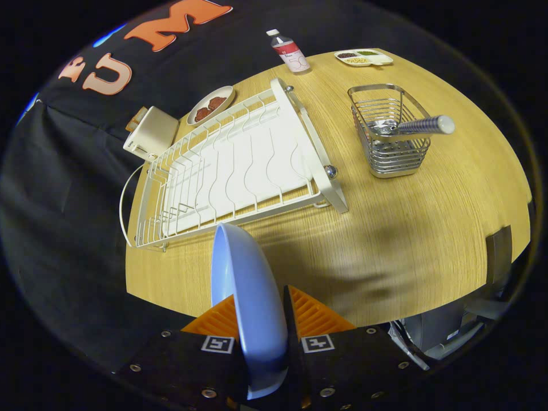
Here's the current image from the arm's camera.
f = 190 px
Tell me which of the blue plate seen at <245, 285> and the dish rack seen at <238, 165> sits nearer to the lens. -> The blue plate.
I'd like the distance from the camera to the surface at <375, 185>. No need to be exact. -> ~219 millimetres.
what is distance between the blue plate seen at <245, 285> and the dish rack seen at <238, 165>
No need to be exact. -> ~291 millimetres.
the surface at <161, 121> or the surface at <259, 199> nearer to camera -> The surface at <259, 199>.
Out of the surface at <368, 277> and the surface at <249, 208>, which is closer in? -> The surface at <368, 277>.
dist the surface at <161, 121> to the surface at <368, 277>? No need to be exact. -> ~753 millimetres.
